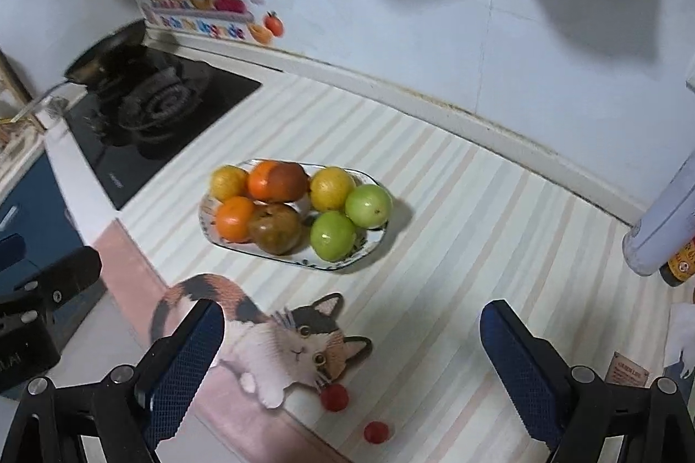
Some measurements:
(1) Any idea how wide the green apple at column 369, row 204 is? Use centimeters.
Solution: 5.5 cm.
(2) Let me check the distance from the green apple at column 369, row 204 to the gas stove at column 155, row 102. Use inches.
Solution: 24.2 in.
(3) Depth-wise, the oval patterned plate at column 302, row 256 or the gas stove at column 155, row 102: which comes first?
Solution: The oval patterned plate.
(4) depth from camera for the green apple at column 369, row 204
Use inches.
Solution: 15.8 in.
